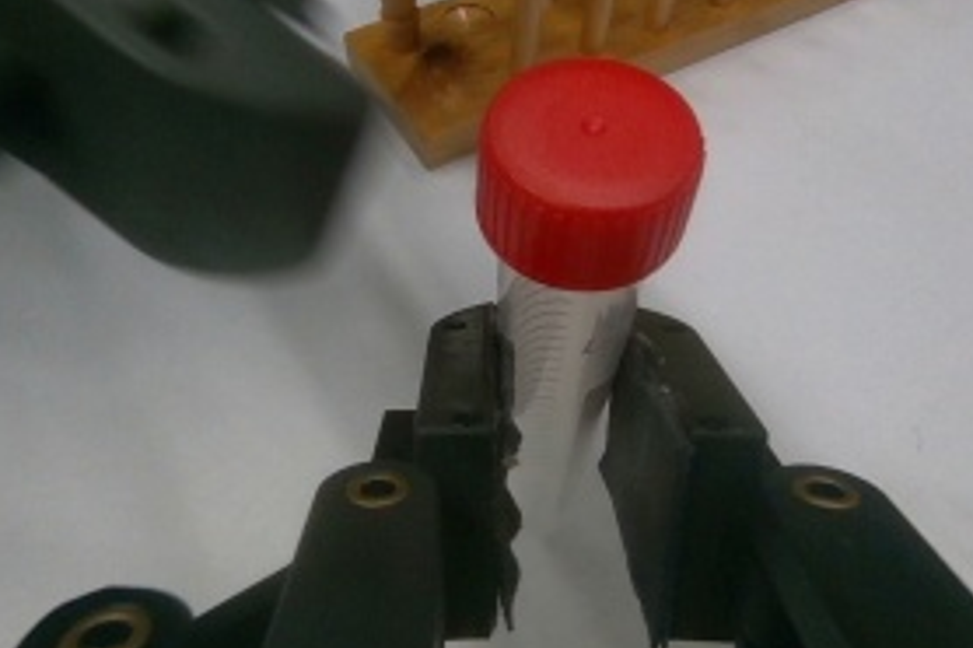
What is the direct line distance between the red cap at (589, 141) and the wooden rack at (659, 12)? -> About 25.1 centimetres
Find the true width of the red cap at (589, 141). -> About 1.6 centimetres
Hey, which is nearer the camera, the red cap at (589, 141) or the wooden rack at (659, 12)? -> The red cap
